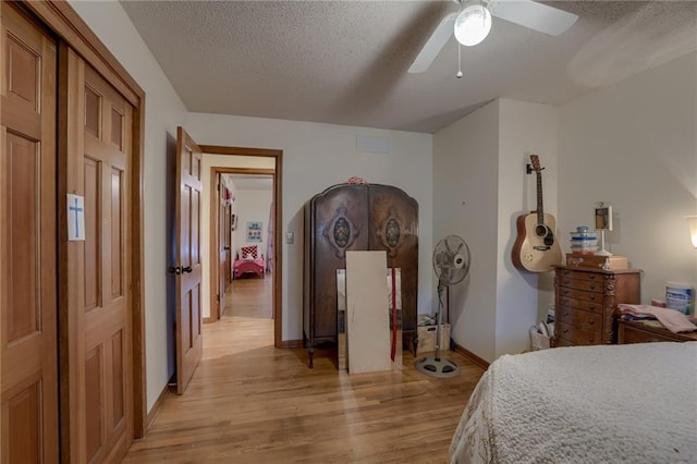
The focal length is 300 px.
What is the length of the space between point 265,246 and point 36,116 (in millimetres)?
7599

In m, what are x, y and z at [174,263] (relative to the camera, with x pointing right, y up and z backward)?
(-1.40, -0.25, -2.40)

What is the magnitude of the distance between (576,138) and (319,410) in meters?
3.04

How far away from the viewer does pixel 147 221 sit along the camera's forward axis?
191 cm

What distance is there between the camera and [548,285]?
2.73 m

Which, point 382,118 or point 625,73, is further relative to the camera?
point 382,118

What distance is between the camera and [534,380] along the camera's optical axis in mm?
964

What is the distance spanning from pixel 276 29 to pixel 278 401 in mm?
2456

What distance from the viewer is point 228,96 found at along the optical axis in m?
2.61

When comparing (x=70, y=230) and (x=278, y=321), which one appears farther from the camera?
(x=278, y=321)

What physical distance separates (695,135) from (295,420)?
3133 millimetres

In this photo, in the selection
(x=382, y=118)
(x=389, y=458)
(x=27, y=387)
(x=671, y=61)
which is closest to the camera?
(x=27, y=387)

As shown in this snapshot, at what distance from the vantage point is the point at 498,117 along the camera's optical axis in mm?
2604

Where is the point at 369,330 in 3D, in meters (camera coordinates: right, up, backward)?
(0.19, -0.90, -2.71)

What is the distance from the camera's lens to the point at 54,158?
1140 millimetres

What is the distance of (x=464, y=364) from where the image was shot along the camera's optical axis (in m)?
2.83

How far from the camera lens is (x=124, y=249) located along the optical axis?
1.67m

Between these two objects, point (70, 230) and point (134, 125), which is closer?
point (70, 230)

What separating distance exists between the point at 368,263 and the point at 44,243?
2.17 meters

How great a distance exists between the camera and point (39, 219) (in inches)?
42.4

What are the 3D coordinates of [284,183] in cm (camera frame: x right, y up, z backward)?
(-68, 52, -319)

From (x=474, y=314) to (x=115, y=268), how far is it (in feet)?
9.38

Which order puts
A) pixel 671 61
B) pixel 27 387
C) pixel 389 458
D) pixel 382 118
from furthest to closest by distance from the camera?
pixel 382 118
pixel 671 61
pixel 389 458
pixel 27 387
